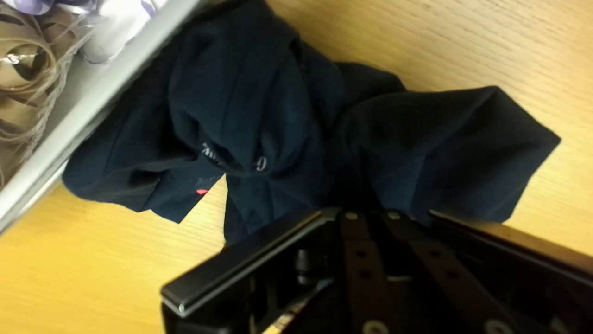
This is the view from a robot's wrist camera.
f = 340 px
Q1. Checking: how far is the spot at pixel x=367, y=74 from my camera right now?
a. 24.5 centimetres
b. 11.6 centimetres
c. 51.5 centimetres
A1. a.

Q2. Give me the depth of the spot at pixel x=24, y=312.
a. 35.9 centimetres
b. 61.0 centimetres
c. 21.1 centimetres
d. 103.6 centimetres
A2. a.

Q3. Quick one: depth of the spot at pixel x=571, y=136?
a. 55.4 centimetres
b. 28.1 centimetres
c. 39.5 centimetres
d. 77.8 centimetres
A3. b.

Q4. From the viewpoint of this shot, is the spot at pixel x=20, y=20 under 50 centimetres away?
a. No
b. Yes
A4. b.

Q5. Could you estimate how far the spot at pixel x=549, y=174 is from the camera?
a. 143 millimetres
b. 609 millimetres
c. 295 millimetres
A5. c.

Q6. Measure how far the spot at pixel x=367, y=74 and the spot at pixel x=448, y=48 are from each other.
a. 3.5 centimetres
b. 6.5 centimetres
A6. b.

